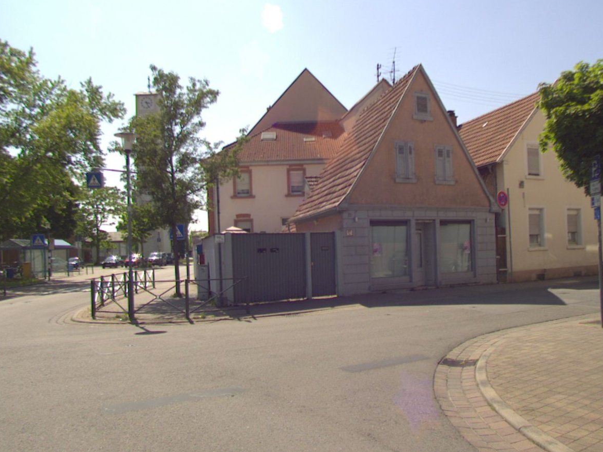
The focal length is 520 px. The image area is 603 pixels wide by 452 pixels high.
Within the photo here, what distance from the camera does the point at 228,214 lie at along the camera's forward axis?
110 feet

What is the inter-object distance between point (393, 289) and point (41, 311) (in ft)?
37.1

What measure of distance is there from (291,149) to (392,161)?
19.1 m

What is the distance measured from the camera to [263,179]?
3374 cm

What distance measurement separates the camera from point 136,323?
12.4 m

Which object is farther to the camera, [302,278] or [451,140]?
[451,140]

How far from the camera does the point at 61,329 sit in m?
11.7

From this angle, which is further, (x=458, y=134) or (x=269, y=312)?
(x=458, y=134)

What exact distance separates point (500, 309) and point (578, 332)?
358 cm

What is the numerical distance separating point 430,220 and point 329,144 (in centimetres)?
1948

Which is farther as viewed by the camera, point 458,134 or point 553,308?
point 458,134

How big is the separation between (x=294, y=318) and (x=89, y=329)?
465 cm

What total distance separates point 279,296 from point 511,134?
1179 centimetres

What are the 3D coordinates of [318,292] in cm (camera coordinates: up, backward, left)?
(-198, -1572, -53)

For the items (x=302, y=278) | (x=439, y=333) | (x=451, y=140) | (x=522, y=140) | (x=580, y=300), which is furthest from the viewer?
(x=522, y=140)

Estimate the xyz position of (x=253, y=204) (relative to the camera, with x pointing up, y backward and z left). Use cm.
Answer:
(132, -3363, 306)

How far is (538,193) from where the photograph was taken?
2046 centimetres

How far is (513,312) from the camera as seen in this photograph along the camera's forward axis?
1165 centimetres

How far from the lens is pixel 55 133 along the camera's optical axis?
32656 mm

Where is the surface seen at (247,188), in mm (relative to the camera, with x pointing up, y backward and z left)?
(2353, -33866, 3513)

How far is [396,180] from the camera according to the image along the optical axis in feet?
56.2

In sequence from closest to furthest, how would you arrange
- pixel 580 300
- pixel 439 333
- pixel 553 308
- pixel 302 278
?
1. pixel 439 333
2. pixel 553 308
3. pixel 580 300
4. pixel 302 278

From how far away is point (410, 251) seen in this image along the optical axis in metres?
17.4
